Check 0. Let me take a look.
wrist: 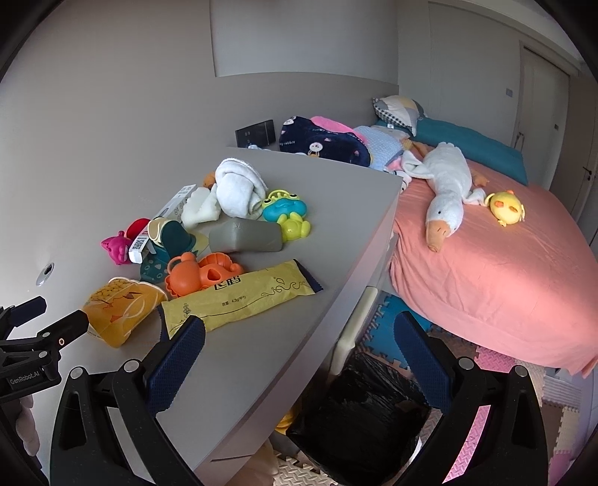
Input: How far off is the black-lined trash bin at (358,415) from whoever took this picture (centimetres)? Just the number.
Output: 63.8
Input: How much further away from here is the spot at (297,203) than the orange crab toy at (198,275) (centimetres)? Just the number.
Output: 7.6
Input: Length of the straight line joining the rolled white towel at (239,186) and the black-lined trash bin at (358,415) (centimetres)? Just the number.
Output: 80.6
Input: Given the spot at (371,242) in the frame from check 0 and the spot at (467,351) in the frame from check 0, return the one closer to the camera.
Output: spot at (371,242) in the frame from check 0
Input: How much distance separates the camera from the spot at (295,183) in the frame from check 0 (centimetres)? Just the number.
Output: 37.0
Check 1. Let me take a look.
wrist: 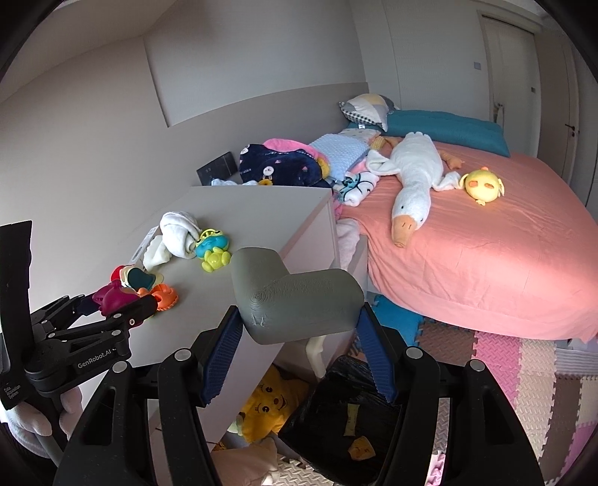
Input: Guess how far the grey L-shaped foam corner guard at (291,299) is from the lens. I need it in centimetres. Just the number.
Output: 10.7
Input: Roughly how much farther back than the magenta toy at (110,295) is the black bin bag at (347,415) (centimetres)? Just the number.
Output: 52.0
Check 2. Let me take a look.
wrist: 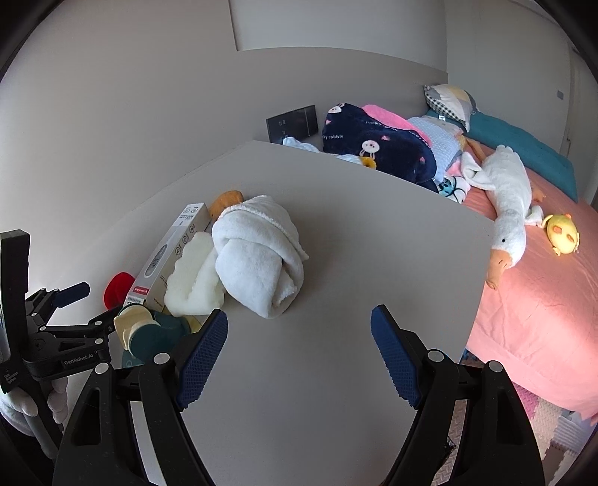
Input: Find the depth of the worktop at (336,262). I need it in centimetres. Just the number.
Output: 20.7
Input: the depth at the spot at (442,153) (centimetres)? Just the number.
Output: 63.6
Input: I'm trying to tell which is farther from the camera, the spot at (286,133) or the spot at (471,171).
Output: spot at (471,171)
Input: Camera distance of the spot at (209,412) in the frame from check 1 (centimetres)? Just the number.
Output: 24.2
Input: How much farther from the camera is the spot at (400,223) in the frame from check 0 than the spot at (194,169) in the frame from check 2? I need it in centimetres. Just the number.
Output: 35.0
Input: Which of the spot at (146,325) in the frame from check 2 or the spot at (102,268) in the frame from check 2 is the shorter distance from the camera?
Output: spot at (146,325) in the frame from check 2
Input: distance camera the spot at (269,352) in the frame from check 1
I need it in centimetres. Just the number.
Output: 35.8
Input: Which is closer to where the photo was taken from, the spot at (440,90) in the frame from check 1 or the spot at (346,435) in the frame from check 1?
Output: spot at (346,435) in the frame from check 1
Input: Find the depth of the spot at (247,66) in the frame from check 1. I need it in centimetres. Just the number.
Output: 72.1
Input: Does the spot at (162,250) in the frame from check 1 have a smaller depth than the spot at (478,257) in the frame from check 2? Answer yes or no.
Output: No
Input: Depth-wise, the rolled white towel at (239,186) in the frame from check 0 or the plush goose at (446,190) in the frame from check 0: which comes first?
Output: rolled white towel
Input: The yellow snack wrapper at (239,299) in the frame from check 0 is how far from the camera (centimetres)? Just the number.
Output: 18.1
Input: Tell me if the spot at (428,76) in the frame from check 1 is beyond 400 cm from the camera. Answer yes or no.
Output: No
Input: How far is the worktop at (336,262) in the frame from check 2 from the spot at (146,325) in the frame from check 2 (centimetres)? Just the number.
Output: 16.6
